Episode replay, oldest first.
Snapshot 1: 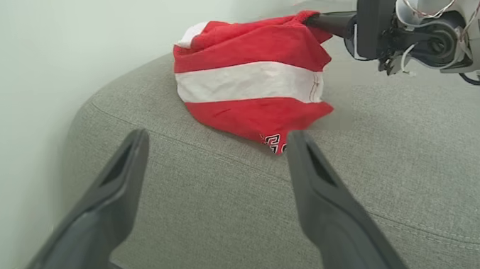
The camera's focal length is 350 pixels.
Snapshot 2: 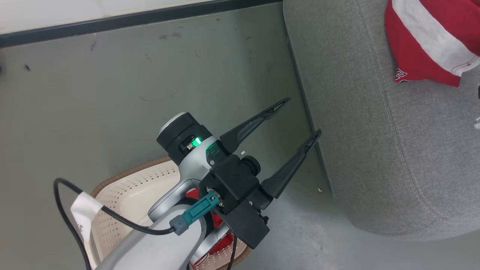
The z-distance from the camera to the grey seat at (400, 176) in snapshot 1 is 34.4 cm.
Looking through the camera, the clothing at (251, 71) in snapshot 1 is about 34.8 cm away.
